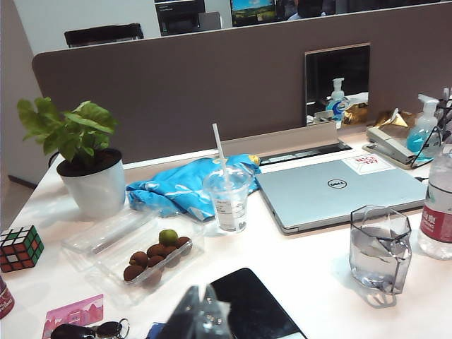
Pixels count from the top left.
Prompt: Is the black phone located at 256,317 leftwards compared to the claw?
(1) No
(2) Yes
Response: (1)

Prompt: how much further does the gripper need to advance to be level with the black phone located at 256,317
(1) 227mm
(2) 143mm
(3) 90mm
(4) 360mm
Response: (1)

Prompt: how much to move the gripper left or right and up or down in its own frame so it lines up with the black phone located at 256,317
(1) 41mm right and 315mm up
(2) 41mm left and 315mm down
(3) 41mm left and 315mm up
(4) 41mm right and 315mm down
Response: (4)

